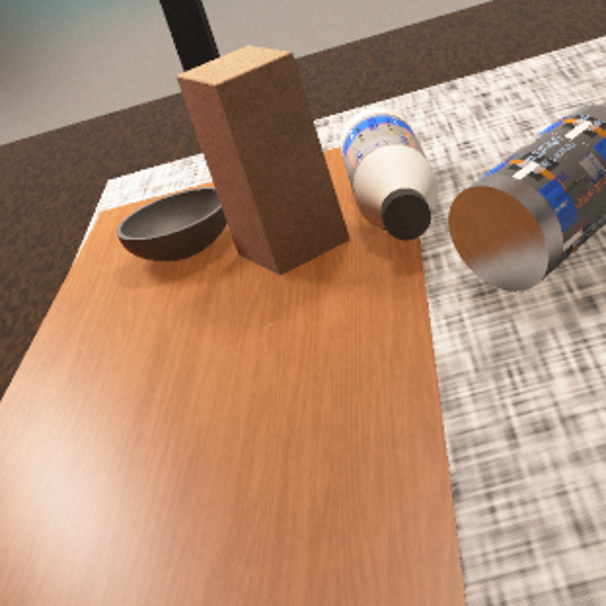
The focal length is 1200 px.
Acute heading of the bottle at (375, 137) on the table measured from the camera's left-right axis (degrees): 86
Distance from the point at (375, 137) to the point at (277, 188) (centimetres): 8.4
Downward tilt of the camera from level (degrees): 24
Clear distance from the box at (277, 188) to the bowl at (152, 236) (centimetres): 1.6
